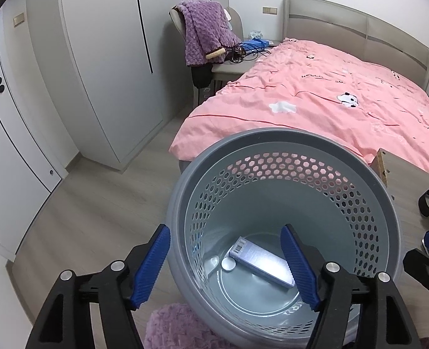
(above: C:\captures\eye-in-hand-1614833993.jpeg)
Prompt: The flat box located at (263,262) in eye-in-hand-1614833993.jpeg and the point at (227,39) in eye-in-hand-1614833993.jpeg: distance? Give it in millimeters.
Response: 1258 mm

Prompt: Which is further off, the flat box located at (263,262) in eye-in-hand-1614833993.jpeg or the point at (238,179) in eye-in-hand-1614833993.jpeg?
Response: the flat box located at (263,262) in eye-in-hand-1614833993.jpeg

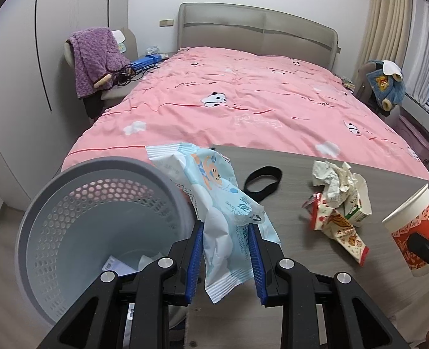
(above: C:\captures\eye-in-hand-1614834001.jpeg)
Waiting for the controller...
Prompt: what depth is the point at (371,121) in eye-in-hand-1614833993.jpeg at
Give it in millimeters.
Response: 433 mm

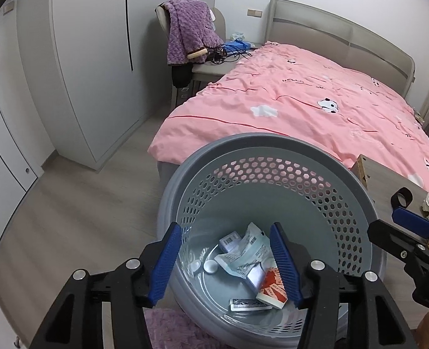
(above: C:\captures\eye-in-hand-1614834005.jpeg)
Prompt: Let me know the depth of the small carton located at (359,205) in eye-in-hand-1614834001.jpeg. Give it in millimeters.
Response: 211 mm

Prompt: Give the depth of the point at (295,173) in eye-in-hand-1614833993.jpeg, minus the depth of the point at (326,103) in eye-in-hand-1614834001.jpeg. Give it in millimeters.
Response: -489 mm

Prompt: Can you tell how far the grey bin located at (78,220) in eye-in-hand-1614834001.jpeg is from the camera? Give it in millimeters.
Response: 279 mm

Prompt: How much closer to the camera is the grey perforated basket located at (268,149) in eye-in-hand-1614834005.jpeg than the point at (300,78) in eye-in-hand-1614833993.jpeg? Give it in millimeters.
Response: 404 mm

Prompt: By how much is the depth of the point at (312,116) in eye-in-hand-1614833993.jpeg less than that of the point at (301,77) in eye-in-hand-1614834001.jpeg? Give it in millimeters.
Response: 785 mm

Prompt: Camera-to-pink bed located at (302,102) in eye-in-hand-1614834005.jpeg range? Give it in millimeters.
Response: 570 mm

